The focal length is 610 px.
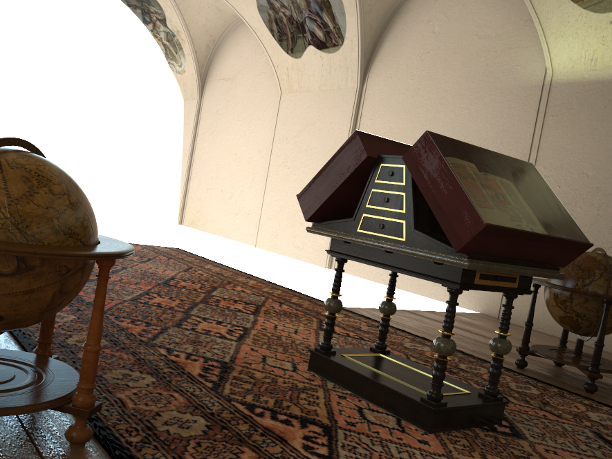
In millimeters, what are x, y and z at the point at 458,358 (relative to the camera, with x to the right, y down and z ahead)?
(1628, 1375, 6537)

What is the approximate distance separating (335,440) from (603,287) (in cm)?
389

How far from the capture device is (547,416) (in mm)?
4886

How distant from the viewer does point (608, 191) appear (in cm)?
925

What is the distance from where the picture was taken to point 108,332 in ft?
16.7

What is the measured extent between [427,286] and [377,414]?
7.90m

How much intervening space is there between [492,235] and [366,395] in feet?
5.11

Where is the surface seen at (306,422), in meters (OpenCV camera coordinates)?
(0.00, 1.20, 3.81)

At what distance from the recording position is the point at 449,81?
39.5 feet

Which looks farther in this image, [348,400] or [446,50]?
[446,50]

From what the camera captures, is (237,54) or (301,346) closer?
(301,346)

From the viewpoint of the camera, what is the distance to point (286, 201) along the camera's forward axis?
617 inches

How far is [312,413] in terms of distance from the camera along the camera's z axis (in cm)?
398

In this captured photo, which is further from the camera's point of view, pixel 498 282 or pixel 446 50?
pixel 446 50

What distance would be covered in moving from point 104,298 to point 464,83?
33.2 ft

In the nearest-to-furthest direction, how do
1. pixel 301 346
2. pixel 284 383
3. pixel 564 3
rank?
pixel 284 383
pixel 301 346
pixel 564 3

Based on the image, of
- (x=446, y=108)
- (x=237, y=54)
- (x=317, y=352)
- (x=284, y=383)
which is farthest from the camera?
(x=237, y=54)

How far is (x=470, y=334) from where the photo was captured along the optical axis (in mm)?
8398

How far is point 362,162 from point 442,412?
1818 mm

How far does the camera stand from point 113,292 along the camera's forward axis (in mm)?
6822

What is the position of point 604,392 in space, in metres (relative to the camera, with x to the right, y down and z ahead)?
(3.03, 1.65, 6.25)

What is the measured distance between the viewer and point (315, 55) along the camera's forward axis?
1486 centimetres

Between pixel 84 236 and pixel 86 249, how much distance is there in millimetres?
165
